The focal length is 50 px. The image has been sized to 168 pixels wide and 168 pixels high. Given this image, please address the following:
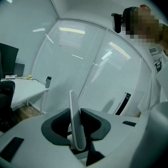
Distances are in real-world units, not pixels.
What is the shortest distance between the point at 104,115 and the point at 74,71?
80.0cm

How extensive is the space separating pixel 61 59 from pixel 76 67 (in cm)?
31.2

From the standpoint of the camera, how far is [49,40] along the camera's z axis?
2.184 ft

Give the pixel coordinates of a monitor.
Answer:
[10, 58]

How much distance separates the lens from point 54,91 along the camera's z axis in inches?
32.07

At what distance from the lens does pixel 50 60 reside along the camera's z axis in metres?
0.732

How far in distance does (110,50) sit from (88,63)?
51.9cm

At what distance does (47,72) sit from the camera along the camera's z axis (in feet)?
2.490

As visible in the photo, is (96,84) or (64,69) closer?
(64,69)

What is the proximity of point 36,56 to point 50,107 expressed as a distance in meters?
1.148

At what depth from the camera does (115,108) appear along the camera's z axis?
97.2cm

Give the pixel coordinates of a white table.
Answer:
[21,87]

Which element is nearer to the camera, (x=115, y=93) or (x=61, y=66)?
(x=61, y=66)

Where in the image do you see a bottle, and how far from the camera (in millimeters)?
[48,82], 702 millimeters

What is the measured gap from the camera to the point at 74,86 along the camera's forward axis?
0.836 metres

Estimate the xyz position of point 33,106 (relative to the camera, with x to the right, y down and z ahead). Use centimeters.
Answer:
(-124.3, 59.6, 81.3)

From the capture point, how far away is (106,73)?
85.0cm

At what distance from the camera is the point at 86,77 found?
32.86 inches

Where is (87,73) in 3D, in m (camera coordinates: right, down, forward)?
(0.065, -0.179, 0.826)
